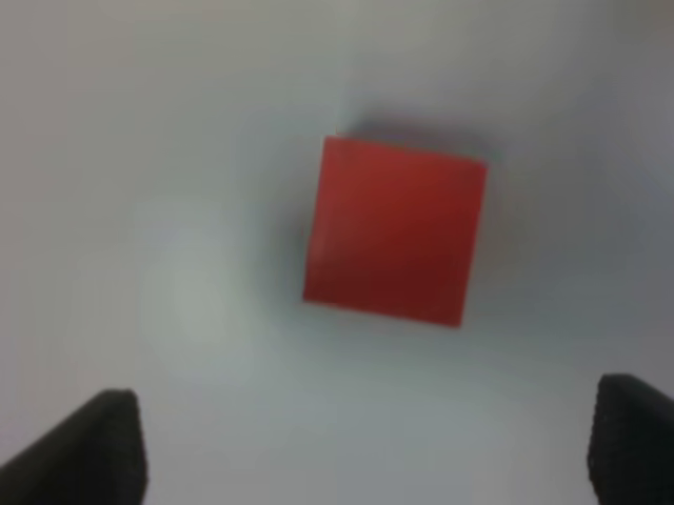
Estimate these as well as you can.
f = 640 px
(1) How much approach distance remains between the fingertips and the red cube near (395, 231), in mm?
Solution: Approximately 43 millimetres.
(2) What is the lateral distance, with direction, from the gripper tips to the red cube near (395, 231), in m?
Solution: Right 0.012 metres.
